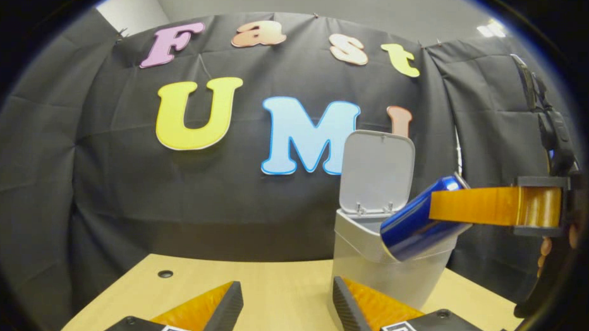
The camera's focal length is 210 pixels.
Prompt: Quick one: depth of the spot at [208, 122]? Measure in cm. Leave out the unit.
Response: 67.2

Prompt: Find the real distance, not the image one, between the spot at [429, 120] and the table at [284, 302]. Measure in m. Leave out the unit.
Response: 1.193

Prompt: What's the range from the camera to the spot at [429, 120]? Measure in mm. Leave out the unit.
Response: 941

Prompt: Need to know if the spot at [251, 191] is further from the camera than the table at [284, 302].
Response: yes

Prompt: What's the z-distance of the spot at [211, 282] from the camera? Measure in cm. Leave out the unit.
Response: 50.5

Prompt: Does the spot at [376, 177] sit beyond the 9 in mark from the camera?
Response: yes

